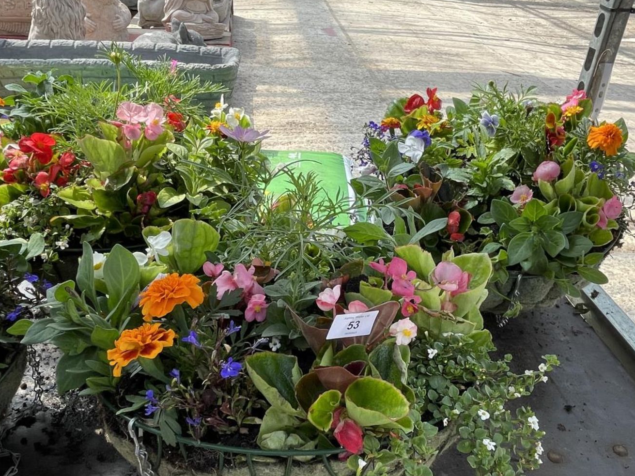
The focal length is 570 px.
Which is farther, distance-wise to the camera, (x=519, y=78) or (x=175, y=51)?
(x=519, y=78)

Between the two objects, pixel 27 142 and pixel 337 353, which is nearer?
pixel 337 353

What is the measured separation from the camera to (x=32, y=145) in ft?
4.07

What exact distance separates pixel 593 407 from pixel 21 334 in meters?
1.14

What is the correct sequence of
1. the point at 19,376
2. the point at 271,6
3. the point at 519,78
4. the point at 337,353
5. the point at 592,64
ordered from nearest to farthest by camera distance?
the point at 337,353, the point at 19,376, the point at 592,64, the point at 519,78, the point at 271,6

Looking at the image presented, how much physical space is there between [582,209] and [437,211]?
305 mm

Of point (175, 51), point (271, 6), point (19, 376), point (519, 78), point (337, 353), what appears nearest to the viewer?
point (337, 353)

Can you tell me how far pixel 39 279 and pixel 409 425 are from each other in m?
0.72

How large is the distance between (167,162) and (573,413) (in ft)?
3.43

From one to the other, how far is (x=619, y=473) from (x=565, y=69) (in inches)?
182

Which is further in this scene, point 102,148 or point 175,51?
point 175,51

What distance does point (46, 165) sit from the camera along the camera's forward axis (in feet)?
4.06

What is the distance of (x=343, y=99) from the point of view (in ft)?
12.6

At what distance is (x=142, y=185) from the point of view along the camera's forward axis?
1216 mm

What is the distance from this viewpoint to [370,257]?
3.31ft

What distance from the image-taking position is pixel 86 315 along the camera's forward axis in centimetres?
79

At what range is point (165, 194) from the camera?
118 centimetres

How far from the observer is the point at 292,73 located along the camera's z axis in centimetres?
437

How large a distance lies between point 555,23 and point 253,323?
23.2 feet

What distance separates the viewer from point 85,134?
1.29 meters

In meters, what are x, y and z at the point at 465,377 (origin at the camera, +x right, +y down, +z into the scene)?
(0.23, 0.21, 0.84)

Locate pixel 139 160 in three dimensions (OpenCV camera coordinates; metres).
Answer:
(-0.36, -0.16, 1.20)

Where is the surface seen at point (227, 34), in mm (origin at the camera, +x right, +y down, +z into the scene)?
(-744, -1706, 4897)
